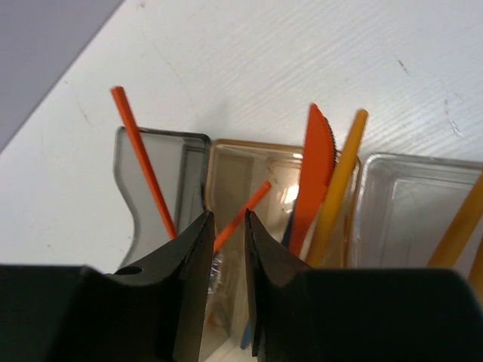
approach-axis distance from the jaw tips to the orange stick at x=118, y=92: 7.4 cm
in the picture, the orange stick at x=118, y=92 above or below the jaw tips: above
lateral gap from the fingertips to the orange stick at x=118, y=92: 6.9 cm to the left
